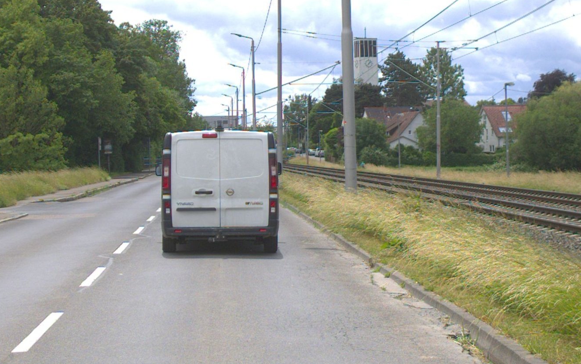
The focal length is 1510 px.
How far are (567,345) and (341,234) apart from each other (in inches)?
683

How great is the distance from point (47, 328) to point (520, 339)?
4306 mm

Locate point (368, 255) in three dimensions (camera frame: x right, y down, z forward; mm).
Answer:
(1237, 1145, 23845)

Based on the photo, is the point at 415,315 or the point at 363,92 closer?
the point at 415,315

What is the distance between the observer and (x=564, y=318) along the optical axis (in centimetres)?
1177

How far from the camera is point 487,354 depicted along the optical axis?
12.6 metres

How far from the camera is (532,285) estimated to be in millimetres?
11559

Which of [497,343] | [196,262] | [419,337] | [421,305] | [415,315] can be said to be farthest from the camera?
[196,262]

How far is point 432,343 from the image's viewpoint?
1272 cm

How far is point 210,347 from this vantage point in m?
12.2

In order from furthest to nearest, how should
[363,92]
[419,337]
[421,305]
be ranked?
[363,92], [421,305], [419,337]

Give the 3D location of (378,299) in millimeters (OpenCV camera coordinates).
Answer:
(977, 1291, 16793)

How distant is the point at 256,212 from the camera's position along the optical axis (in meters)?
22.6

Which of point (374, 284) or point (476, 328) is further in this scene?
point (374, 284)

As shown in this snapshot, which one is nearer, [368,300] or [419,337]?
[419,337]

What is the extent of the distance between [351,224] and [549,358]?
15044mm

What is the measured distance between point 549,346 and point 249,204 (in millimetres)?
11491

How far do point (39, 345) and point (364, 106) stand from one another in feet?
58.5

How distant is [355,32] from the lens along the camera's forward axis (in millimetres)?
29474

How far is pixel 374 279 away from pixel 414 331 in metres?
5.95

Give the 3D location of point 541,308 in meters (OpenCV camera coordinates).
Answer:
(2.13, 1.06, 12.84)

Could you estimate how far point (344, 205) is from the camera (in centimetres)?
2996

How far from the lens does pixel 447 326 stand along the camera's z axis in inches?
552
